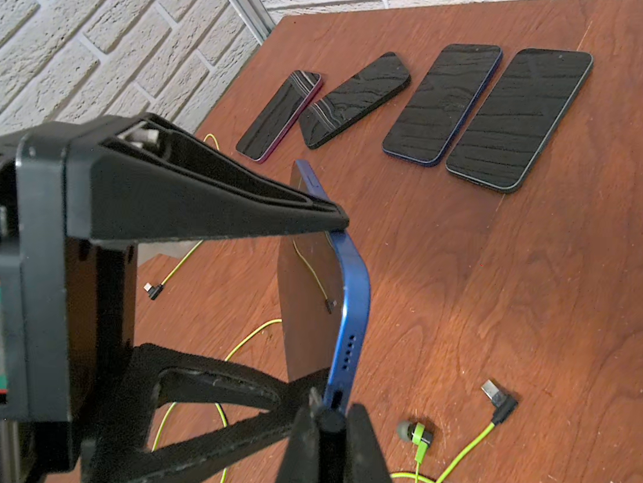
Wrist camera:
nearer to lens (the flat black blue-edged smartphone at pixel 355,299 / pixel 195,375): the flat black blue-edged smartphone at pixel 355,299
